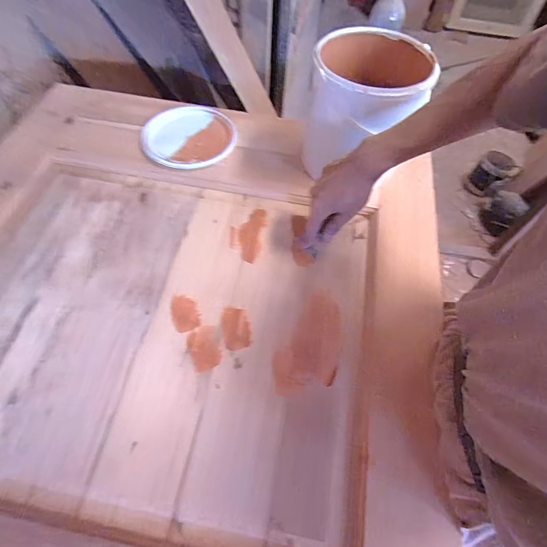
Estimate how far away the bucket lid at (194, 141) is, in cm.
65.6
